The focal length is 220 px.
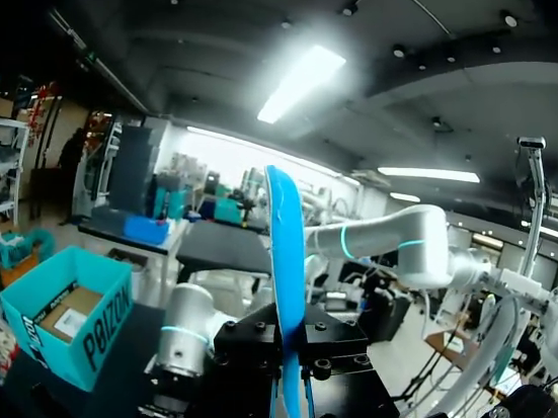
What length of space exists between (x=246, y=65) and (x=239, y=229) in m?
2.343

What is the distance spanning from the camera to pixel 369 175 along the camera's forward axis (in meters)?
4.844

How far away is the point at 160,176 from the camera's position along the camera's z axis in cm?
172.6

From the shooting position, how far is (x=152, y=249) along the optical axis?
120.0cm

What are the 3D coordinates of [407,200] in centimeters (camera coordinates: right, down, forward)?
(342.0, -28.0, 499.4)

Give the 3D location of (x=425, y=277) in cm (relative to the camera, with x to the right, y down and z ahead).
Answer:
(30.0, 13.5, 34.6)

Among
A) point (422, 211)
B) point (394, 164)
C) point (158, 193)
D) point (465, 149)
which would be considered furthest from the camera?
point (394, 164)

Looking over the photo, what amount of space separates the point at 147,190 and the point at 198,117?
3.360m

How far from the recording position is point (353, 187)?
5289 mm

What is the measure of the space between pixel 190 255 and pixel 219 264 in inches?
7.54

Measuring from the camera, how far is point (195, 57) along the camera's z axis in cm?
251.6

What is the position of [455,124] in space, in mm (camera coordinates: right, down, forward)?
(2600, -1354, 2218)

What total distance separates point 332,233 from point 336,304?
1.673 meters

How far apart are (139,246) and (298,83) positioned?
184.5 centimetres

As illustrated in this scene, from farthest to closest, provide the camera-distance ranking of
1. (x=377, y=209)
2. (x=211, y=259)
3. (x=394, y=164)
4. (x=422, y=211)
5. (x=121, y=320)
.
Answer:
(x=377, y=209) > (x=394, y=164) > (x=211, y=259) > (x=121, y=320) > (x=422, y=211)

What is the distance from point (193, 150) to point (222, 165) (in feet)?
2.521

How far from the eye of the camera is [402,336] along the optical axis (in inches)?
80.72

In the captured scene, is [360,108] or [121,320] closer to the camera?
[121,320]

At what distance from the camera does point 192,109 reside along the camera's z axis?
4.244 metres

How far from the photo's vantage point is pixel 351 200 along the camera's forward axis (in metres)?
5.307

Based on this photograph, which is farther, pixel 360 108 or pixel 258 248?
pixel 360 108

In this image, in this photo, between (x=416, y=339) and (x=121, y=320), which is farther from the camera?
(x=416, y=339)

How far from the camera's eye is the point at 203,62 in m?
2.642
